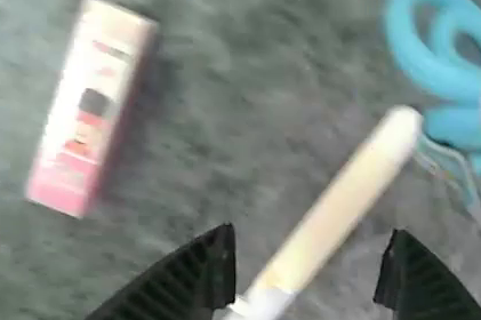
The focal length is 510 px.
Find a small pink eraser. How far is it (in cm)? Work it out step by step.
Pixel: (112, 38)
Edges: (59, 210), (122, 9)
Size in pixels = sqrt((122 - 59)^2 + (210 - 9)^2) = 211 px
Physical size: about 5.8 cm
Depth = focal length * physical size / size in pixels = 510 * 5.8 / 211 = 14.0 cm
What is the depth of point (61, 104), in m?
0.137
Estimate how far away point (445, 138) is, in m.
0.147
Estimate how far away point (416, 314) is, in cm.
10.0
